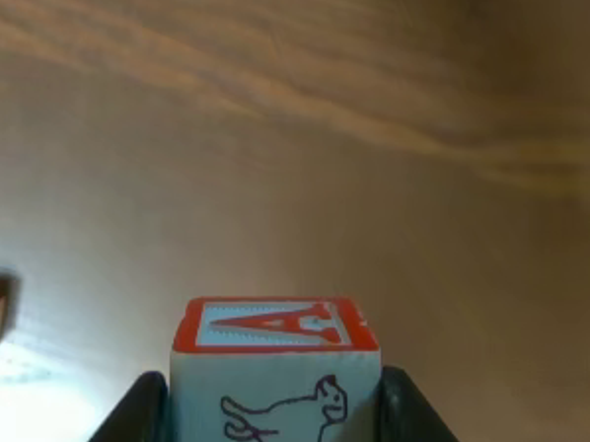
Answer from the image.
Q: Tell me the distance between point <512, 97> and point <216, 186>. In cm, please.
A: 19.8 centimeters
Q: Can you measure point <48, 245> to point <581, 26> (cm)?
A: 36.2 centimeters
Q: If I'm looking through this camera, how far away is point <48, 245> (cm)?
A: 36.6 centimeters
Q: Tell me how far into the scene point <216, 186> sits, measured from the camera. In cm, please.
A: 38.2 centimeters
